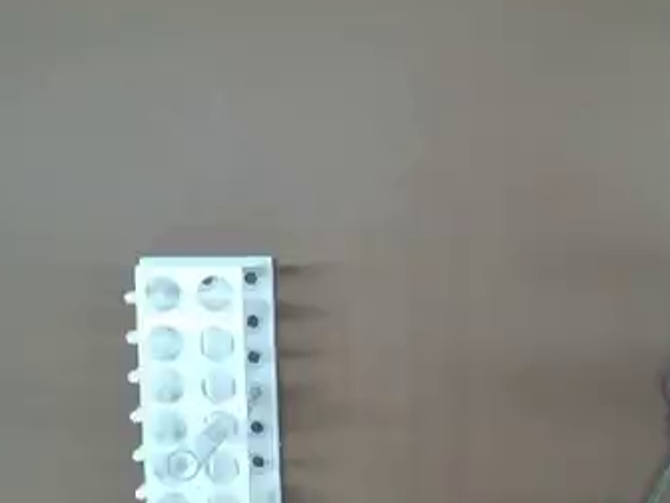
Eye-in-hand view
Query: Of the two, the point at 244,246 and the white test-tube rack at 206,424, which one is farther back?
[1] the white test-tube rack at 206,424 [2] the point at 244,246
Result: [2] the point at 244,246
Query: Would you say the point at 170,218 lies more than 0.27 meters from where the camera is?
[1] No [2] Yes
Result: [2] Yes
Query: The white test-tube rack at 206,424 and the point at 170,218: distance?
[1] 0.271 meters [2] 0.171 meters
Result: [2] 0.171 meters
